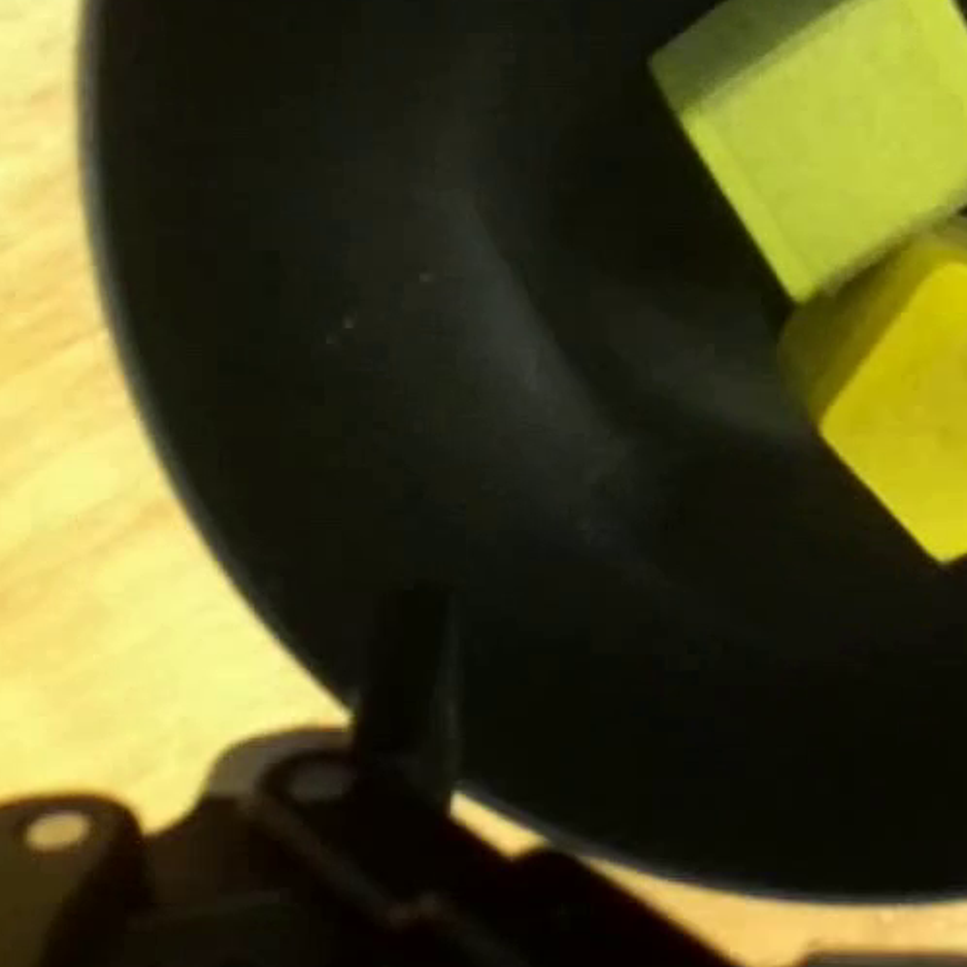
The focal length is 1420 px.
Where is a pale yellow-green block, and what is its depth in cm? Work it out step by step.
Location: (828, 84)
Opposite edges: (716, 179), (965, 24)
Size in pixels = √((965 − 716)² + (179 − 24)²) = 293 px
True size ≈ 3.3 cm
Distance from the camera = focal length × true size / size in pixels = 1420 × 3.3 / 293 = 16.0 cm
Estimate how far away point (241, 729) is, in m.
0.246
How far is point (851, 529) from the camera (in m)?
0.217
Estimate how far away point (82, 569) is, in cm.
23.3
